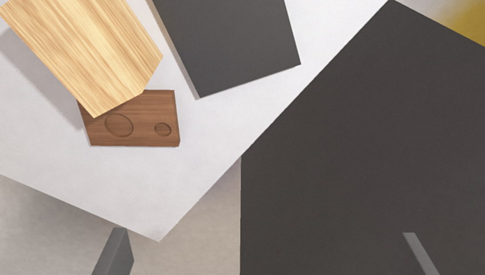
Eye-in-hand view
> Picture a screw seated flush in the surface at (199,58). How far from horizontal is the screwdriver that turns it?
approx. 90°
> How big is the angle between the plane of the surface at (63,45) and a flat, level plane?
approx. 0°
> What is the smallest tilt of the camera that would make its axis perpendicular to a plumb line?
approx. 55°
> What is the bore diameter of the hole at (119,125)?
approx. 5 centimeters
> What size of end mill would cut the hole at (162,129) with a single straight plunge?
approx. 3 centimeters
